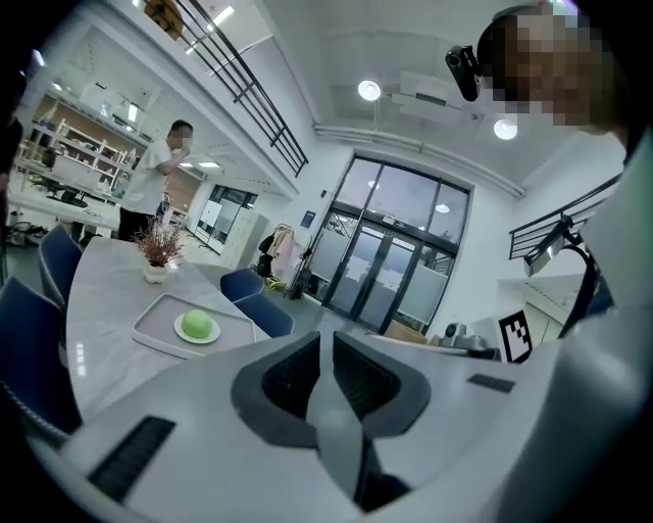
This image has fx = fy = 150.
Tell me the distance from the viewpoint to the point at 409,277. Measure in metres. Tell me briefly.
Looks like 3.46 m.
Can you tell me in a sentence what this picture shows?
A wide-angle view from a gripper shows a bright, high-ceilinged room with a table, blue chairs, glass doors and a couple of people.
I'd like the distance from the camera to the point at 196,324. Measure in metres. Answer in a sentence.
I'd estimate 0.37 m.
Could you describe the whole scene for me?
This is a bright indoor space with white walls, a high ceiling, metal railings and tall glass doors at the back. On the left, a pale table with blue chairs around it holds a vase of dried flowers and a tray with a round green item on a white plate. A person in a white top stands beyond the table, and another person with a blurred face is close to the camera at the upper right.
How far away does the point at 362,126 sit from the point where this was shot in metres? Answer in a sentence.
I'd estimate 3.62 m.
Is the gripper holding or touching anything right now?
No, nothing
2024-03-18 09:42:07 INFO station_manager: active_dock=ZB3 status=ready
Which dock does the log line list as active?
ZB3
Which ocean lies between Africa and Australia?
The Indian Ocean
